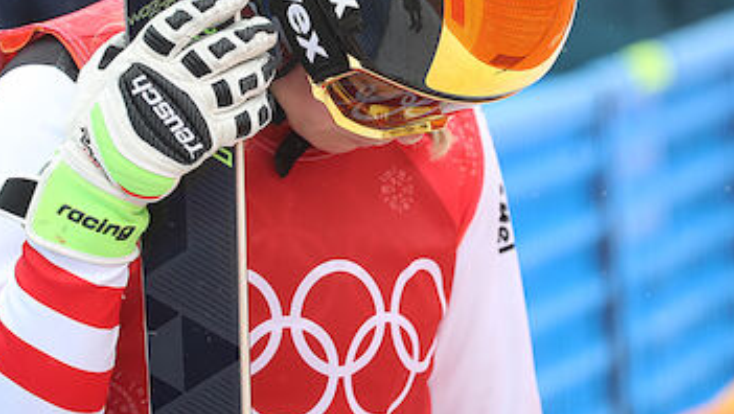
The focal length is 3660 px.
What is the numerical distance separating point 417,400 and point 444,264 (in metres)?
0.19

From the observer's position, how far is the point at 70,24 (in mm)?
4673

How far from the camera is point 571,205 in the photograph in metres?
10.4

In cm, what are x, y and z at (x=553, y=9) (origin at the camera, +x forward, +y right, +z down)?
(451, 23, -24)

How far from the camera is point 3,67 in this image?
15.4 ft

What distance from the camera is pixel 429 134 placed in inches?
200

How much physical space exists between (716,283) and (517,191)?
223cm

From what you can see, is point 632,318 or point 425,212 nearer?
point 425,212

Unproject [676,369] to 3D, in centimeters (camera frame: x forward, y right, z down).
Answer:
(1145, 97, 51)

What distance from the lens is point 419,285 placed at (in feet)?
16.2

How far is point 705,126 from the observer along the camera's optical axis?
11877mm

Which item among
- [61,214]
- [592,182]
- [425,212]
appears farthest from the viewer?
[592,182]

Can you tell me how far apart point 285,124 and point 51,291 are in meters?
0.70

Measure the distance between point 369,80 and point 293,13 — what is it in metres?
0.13

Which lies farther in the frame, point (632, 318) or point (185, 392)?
point (632, 318)

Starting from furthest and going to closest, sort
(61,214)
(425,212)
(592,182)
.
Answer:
(592,182) > (425,212) > (61,214)

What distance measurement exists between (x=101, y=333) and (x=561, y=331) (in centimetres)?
608

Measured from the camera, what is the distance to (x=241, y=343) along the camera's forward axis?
4486 mm

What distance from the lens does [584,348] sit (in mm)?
10549

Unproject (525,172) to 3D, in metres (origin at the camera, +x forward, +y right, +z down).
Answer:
(9.92, 0.43, -0.09)

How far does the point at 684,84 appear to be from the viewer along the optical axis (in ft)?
38.0

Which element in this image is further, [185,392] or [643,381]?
[643,381]

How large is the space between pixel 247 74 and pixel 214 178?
0.84 feet
